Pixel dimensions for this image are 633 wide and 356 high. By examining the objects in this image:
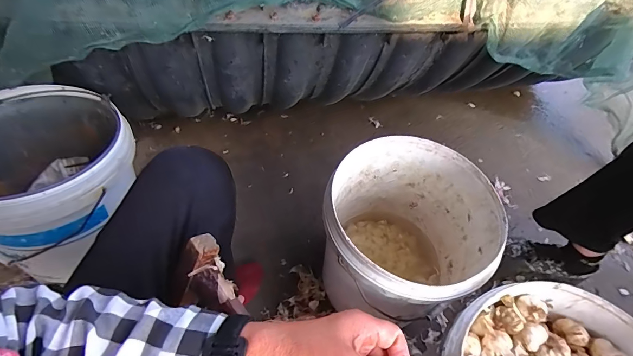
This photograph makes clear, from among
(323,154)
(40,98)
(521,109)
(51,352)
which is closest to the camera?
(51,352)

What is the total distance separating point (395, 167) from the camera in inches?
28.34

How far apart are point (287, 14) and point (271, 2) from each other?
0.203ft

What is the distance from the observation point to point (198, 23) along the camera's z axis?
568 mm

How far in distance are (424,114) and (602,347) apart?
0.876m

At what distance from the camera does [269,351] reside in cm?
26.8

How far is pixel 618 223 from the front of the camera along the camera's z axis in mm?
668

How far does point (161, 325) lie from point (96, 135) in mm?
592

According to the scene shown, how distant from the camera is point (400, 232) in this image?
2.750 feet

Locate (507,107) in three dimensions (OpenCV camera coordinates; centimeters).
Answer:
(72.2, -26.7, 124.9)

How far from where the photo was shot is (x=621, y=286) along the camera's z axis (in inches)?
34.00

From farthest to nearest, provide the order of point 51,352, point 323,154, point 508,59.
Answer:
point 323,154, point 508,59, point 51,352

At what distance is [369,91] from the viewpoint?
0.957 meters

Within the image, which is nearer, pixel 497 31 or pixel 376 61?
pixel 497 31

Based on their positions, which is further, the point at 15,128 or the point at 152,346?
the point at 15,128

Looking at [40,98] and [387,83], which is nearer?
[40,98]

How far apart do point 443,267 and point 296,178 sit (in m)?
0.484

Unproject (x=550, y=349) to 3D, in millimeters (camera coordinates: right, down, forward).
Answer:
(350, 256, 494)

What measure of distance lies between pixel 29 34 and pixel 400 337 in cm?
64.9

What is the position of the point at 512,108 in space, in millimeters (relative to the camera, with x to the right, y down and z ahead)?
(739, -261, 1245)

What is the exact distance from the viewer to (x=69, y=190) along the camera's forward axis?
1.736ft

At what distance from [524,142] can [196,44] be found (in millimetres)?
1100

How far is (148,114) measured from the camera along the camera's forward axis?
0.930 meters
